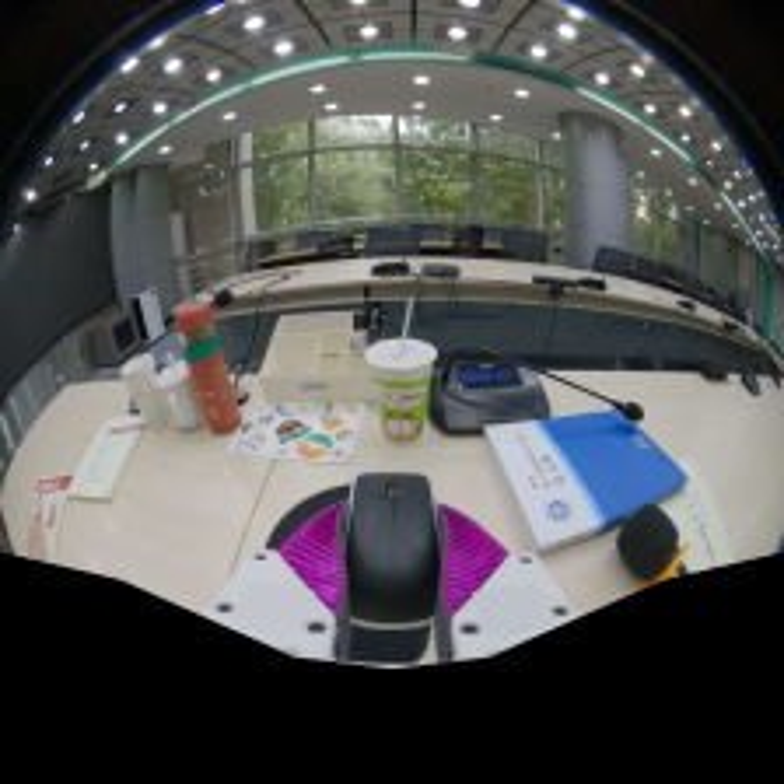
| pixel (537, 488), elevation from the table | 27mm |
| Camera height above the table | 302mm |
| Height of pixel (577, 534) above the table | 27mm |
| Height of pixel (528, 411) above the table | 24mm |
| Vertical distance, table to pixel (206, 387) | 94mm |
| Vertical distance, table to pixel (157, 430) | 0mm |
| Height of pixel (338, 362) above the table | 60mm |
